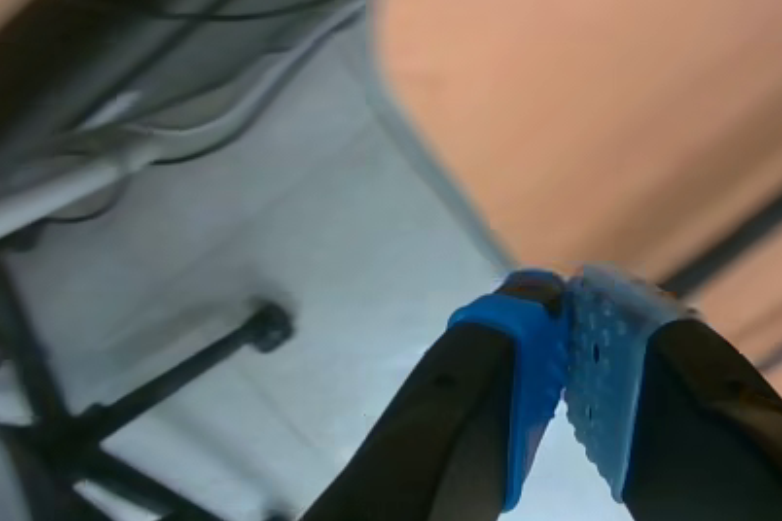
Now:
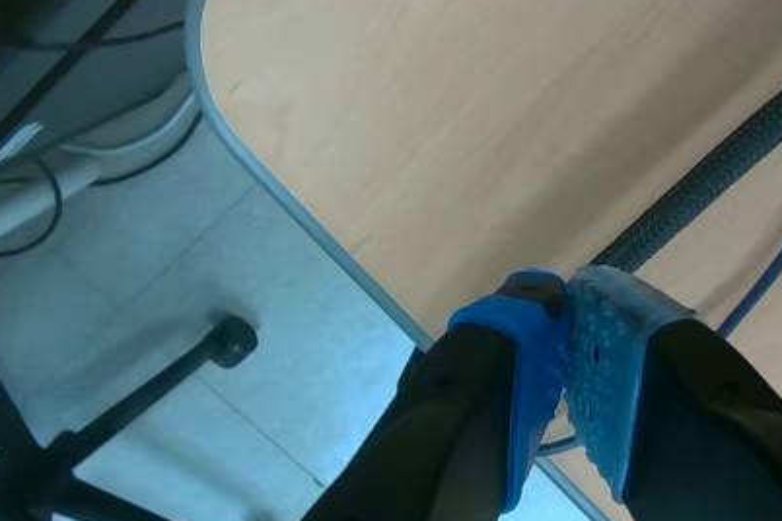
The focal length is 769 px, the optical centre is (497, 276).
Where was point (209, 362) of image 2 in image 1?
[246, 347]
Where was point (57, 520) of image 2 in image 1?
[86, 487]
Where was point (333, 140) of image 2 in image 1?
[474, 113]
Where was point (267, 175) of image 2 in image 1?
[408, 141]
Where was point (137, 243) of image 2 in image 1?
[188, 225]
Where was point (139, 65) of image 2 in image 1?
[225, 48]
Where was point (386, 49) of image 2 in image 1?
[535, 33]
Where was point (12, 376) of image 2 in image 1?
[51, 344]
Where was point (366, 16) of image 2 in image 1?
[521, 1]
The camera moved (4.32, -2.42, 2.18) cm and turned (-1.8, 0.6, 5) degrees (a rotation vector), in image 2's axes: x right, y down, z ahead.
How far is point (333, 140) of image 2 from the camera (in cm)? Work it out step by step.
Match in image 1: (474, 113)
Lens distortion: small
Without the rotation = (474, 113) rotated by (1.8, -0.6, -5) degrees = (450, 91)
Shift in x = 450 − 333 = 117 px
Pixels from centre = 450 − 497 = -47 px
Depth = (focal length × move right − pixels from centre × move ahead) / shift = (769 × 4.32 − (-47) × 2.18) / 117 = (3322.08 − (-102.46)) / 117 = 3424.54 / 117 = 29.3 cm
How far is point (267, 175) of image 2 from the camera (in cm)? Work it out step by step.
Match in image 1: (408, 141)
Lens distortion: small
Without the rotation = (408, 141) rotated by (1.8, -0.6, -5) degrees = (387, 124)
Shift in x = 387 − 267 = 120 px
Pixels from centre = 387 − 497 = -110 px
Depth = (focal length × move right − pixels from centre × move ahead) / shift = (769 × 4.32 − (-110) × 2.18) / 120 = (3322.08 − (-239.8)) / 120 = 3561.88 / 120 = 29.7 cm
